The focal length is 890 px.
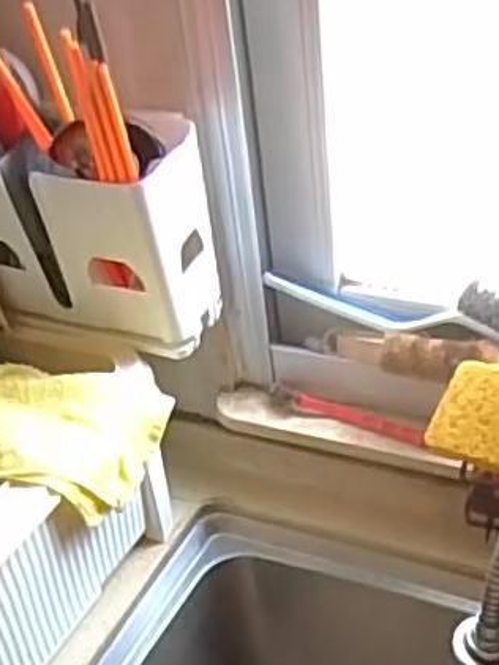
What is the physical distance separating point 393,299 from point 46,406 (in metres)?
0.33

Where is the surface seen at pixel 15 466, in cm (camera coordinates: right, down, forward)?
(-17.0, 9.8, 64.1)

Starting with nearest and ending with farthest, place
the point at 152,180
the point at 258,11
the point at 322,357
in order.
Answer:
the point at 152,180 < the point at 258,11 < the point at 322,357

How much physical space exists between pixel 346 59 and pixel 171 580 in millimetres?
466

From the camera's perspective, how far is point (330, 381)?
0.82m

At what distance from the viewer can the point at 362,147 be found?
74.8 centimetres

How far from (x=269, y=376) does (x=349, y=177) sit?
0.20m

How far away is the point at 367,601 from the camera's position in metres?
0.93

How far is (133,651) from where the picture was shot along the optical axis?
0.77m

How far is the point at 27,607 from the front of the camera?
642 mm

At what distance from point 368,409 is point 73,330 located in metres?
0.27

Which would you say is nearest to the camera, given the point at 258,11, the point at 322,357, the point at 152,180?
the point at 152,180

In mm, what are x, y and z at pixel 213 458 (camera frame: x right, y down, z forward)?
(-35, 125, 870)

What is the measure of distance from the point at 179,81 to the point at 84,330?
0.21 meters

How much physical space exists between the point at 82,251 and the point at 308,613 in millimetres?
462

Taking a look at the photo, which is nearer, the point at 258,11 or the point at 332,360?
the point at 258,11

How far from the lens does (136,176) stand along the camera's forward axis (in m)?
0.65

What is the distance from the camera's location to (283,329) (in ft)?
2.90

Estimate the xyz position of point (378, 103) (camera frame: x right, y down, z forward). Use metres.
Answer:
(0.099, -0.169, 0.728)

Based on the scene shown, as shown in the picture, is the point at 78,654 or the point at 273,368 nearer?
the point at 78,654

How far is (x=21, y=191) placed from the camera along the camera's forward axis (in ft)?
2.34

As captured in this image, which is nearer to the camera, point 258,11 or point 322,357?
point 258,11

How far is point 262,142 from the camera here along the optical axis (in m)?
0.79
